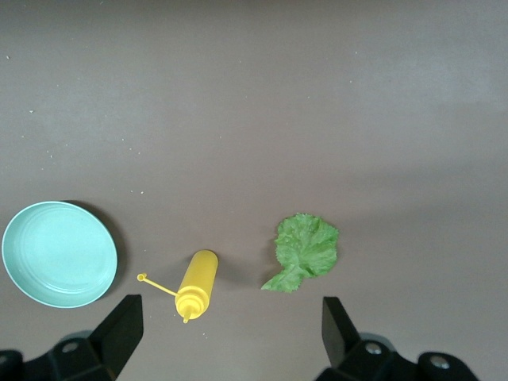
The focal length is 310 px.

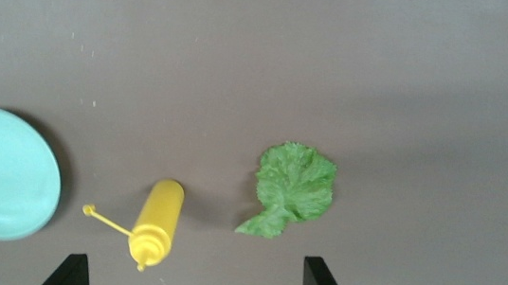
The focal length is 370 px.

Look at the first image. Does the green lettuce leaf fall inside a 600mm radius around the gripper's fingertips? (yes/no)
Yes.

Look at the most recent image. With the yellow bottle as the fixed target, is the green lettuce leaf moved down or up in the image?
Down.

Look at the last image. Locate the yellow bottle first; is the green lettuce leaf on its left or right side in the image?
Right.

